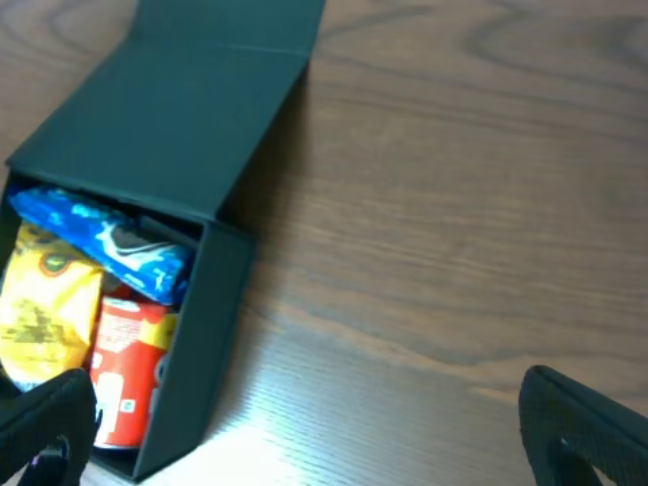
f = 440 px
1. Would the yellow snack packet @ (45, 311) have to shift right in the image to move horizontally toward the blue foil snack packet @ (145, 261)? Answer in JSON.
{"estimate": "yes"}
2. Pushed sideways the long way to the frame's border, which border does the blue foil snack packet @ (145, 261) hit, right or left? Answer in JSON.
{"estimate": "right"}
